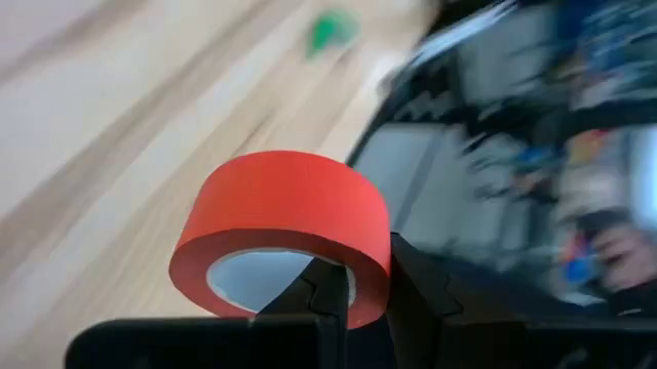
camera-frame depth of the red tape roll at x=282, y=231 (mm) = 69
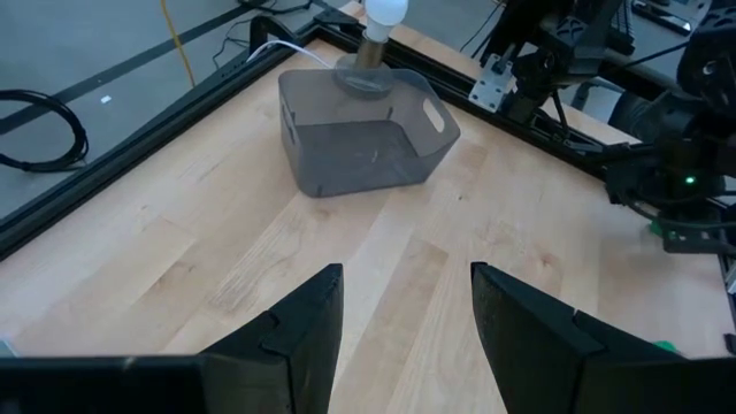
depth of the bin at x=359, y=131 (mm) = 522
